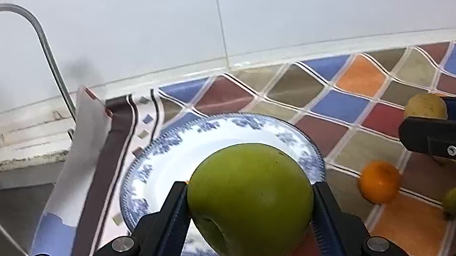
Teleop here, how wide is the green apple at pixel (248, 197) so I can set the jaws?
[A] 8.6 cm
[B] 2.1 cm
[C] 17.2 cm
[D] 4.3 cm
[D]
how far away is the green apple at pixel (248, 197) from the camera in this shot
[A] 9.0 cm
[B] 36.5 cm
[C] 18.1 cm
[A]
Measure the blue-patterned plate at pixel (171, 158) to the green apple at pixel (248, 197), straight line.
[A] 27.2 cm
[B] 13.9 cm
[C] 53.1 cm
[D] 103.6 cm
[A]
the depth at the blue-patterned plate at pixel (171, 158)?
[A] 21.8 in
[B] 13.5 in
[B]
